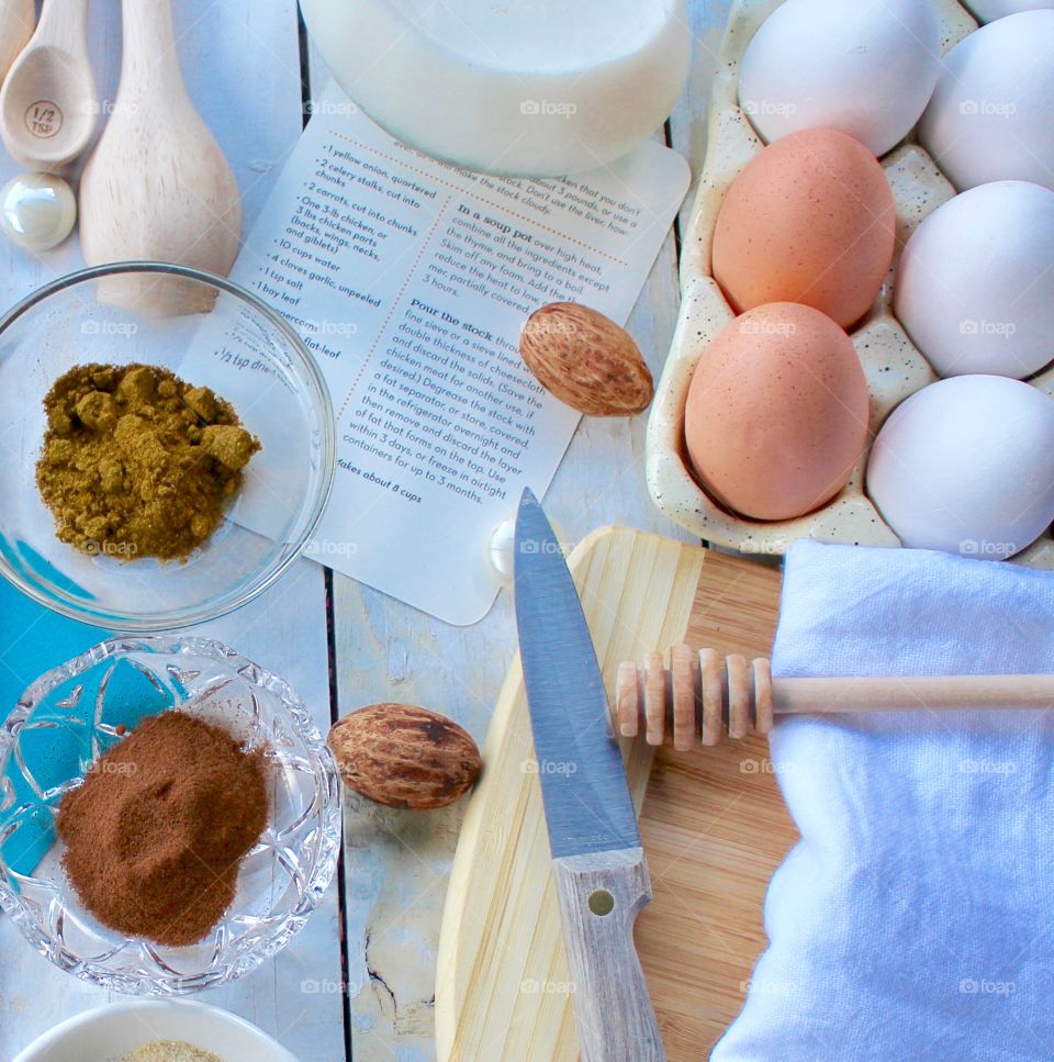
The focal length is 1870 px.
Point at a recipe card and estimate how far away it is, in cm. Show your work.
Pixel: (438, 334)
Edge pixels: (399, 597), (464, 171)
Size in pixels = sqrt((464 - 399)^2 + (597 - 171)^2) = 431 px
Real size: about 12.0 cm
Distance = focal length * real size / size in pixels = 1870 * 12.0 / 431 = 52.1 cm
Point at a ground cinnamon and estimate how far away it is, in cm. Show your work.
Pixel: (165, 829)
Edge pixels: (116, 928), (213, 726)
Size in pixels = sqrt((213 - 116)^2 + (928 - 726)^2) = 224 px
Real size: about 5.7 cm
Distance = focal length * real size / size in pixels = 1870 * 5.7 / 224 = 47.6 cm
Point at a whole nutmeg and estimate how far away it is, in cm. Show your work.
Pixel: (404, 756)
Edge pixels: (327, 739), (479, 772)
Size in pixels = sqrt((479 - 327)^2 + (772 - 739)^2) = 156 px
Real size: about 4.0 cm
Distance = focal length * real size / size in pixels = 1870 * 4.0 / 156 = 47.9 cm
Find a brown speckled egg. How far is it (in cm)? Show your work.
Pixel: (776, 412)
Edge pixels: (757, 517), (798, 304)
Size in pixels = sqrt((798 - 757)^2 + (517 - 304)^2) = 217 px
Real size: about 5.4 cm
Distance = focal length * real size / size in pixels = 1870 * 5.4 / 217 = 46.5 cm
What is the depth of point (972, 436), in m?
0.461
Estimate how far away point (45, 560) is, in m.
0.501
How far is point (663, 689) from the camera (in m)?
0.460
